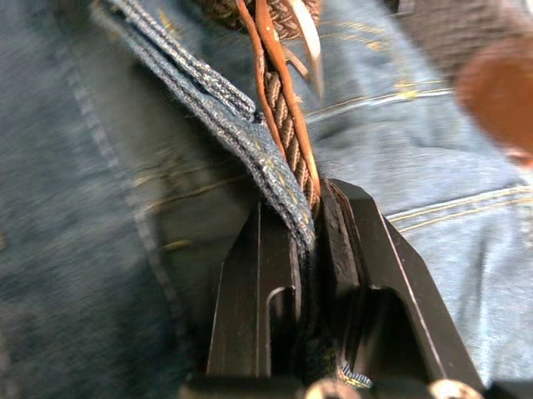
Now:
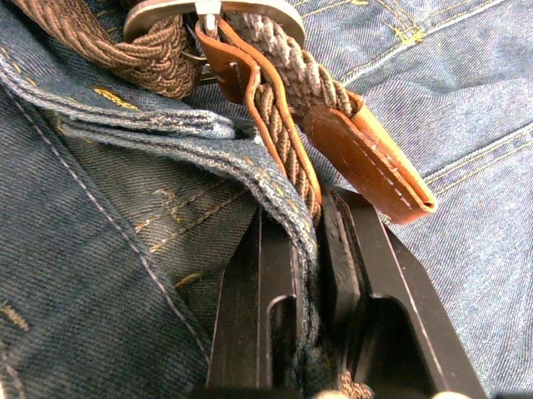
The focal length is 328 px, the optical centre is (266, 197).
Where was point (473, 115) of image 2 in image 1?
[440, 172]
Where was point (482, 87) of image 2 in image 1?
[451, 151]
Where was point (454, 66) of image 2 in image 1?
[433, 127]
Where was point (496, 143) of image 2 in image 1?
[452, 202]
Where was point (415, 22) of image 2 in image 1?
[413, 80]
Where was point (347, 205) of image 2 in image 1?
on the gripper
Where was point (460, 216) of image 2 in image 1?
hidden
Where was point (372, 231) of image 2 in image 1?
on the gripper
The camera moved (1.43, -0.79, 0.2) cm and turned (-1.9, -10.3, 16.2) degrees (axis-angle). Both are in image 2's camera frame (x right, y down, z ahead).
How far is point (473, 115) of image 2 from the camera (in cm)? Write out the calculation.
Match in image 1: (440, 172)
Lens distortion: small
With the camera's turn undone = (440, 172) rotated by (1.9, 10.3, -16.2) degrees = (507, 95)
Shift in x = 507 - 473 = 34 px
Pixels from centre = 507 - 266 = 241 px
Depth = (focal length * move right - pixels from centre * move ahead) / shift = (328 * 1.43 - 241 * 0.2) / 34 = (469.04 - 48.2) / 34 = 420.84 / 34 = 12.4 cm
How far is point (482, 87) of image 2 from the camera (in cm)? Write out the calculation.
Match in image 1: (451, 151)
Lens distortion: small
With the camera's turn undone = (451, 151) rotated by (1.9, 10.3, -16.2) degrees = (514, 68)
Shift in x = 514 - 482 = 32 px
Pixels from centre = 514 - 266 = 248 px
Depth = (focal length * move right - pixels from centre * move ahead) / shift = (328 * 1.43 - 248 * 0.2) / 32 = (469.04 - 49.6) / 32 = 419.44 / 32 = 13.1 cm
